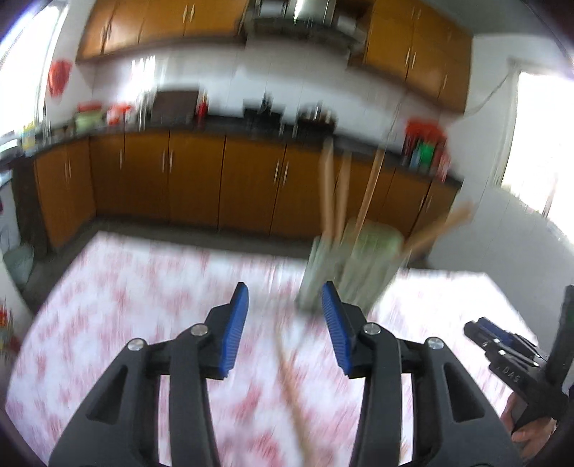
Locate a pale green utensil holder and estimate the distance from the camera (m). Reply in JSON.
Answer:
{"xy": [350, 268], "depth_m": 0.251}

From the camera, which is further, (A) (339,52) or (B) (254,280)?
(A) (339,52)

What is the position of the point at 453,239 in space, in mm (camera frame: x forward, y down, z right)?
(1433, 41, 1381)

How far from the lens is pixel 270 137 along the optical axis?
1.154 m

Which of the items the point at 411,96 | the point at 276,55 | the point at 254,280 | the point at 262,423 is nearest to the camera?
the point at 262,423

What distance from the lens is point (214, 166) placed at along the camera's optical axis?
1205 mm

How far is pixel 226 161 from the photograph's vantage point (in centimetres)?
119.5

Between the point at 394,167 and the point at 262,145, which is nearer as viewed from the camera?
the point at 262,145

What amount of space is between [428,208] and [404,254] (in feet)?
5.123

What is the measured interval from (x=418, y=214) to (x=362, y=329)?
5.642ft

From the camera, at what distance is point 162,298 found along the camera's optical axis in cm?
28.1

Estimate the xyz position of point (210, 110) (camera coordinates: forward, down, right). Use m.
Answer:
(1.460, -0.972, -0.588)

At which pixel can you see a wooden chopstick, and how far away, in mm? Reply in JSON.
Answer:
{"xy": [292, 380], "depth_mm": 222}

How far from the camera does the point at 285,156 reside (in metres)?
1.212

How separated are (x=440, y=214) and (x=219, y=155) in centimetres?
170.3

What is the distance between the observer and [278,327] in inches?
11.44

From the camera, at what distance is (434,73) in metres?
1.056

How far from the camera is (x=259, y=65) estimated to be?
131.5 centimetres

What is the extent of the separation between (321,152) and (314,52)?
94.0 cm
